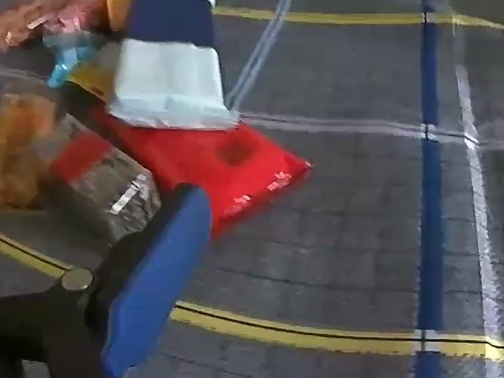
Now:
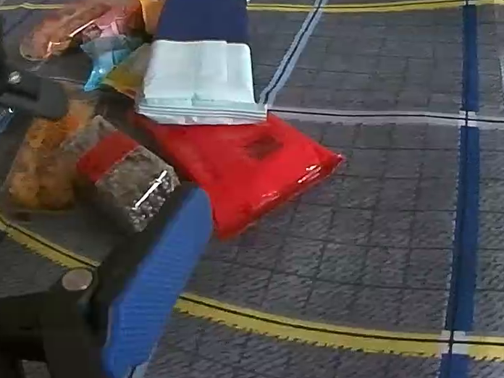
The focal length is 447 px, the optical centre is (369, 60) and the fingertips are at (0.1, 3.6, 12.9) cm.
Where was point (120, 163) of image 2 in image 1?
[96, 165]
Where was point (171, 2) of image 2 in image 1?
[138, 1]
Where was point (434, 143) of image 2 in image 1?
[398, 153]
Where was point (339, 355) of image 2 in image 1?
[318, 355]
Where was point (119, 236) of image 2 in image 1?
[92, 238]
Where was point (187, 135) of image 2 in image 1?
[158, 138]
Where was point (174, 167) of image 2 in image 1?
[150, 170]
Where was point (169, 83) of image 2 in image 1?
[141, 85]
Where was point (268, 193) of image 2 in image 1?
[240, 198]
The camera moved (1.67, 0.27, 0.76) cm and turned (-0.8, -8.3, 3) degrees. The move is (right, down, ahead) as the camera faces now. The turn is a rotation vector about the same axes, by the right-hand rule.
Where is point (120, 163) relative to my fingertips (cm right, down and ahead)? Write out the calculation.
Same point in image 1: (96, 165)
Lens distortion: too large to triangulate
Depth by eye ≈ 15.8 cm
Right of the camera ≈ -10.1 cm
Down from the camera ≈ 4.2 cm
From the fingertips = (right, down, depth) - fingertips = (-10.1, 4.2, 15.8) - (0.1, 3.6, 12.9) = (-10.2, 0.6, 2.9) cm
Is that point where the fingertips would close? no
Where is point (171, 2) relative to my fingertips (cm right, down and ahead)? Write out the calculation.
Same point in image 1: (138, 1)
Lens distortion: too large to triangulate
Depth by eye ≈ 25.0 cm
Right of the camera ≈ -12.0 cm
Down from the camera ≈ -3.5 cm
From the fingertips = (right, down, depth) - fingertips = (-12.0, -3.5, 25.0) - (0.1, 3.6, 12.9) = (-12.1, -7.1, 12.1) cm
Is that point where the fingertips would close? no
